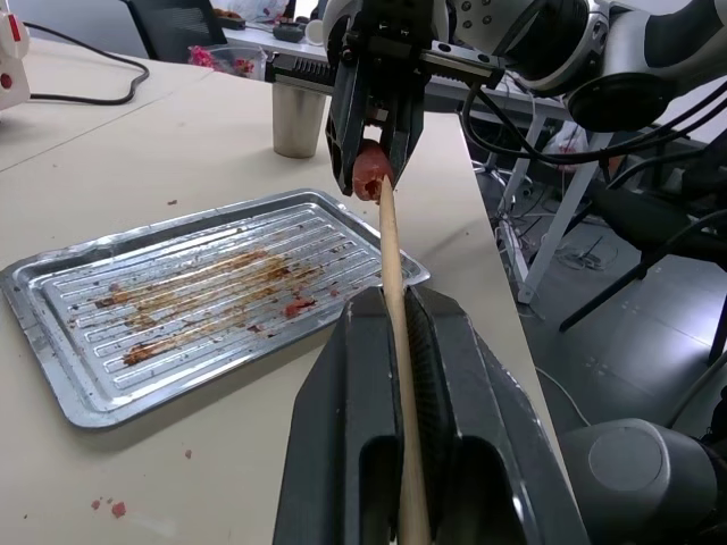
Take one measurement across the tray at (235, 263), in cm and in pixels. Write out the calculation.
Physical size ≈ 23.6 cm
Edges: (37, 357), (348, 211)
Apparent size = √((348 − 37)² + (357 − 211)²) = 344 px
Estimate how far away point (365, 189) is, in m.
0.170
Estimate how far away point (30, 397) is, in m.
0.203
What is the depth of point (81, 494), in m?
0.173
